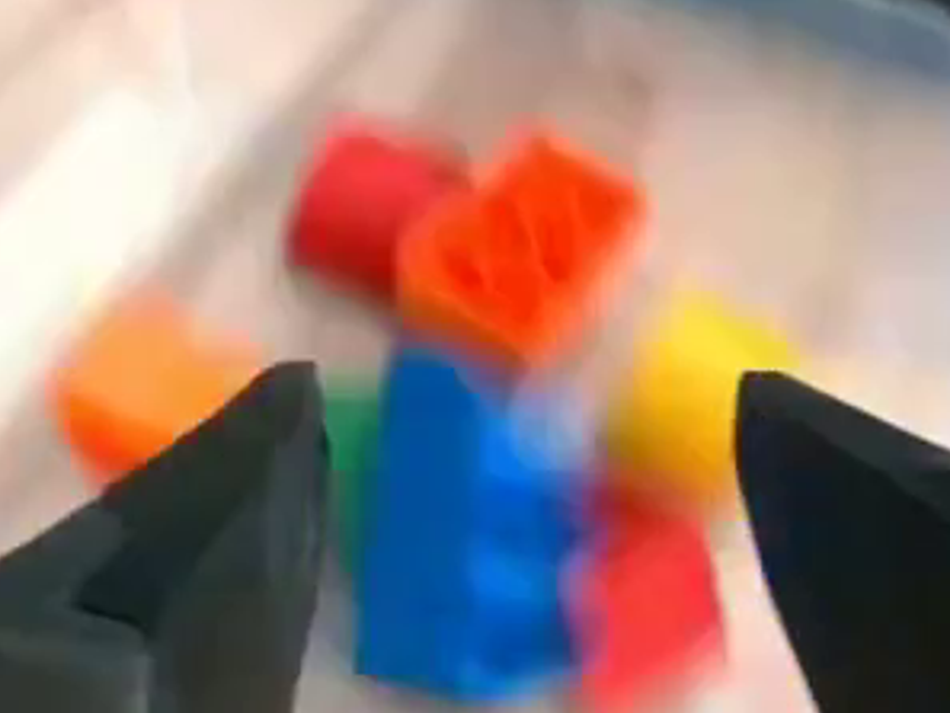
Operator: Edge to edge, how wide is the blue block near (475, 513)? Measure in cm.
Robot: 3.7
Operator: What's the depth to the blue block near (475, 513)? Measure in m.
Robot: 0.162
